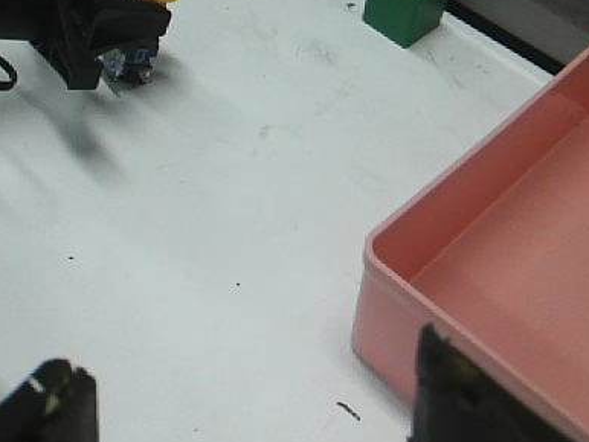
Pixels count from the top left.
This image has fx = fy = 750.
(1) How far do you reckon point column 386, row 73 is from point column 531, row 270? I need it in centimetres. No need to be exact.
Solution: 20
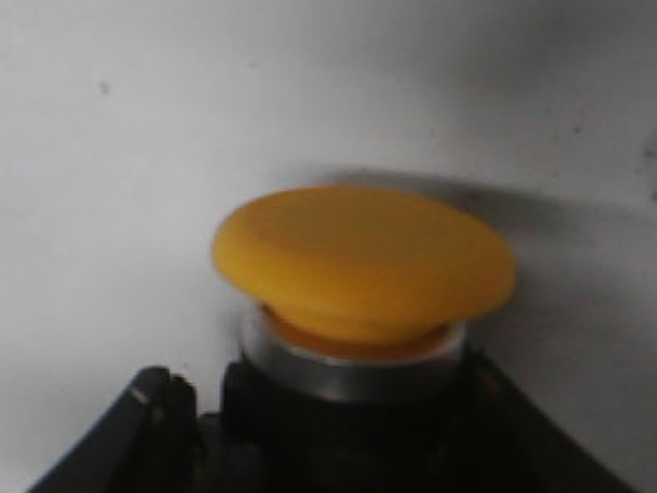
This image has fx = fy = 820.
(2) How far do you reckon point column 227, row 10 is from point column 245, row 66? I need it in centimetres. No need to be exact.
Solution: 1
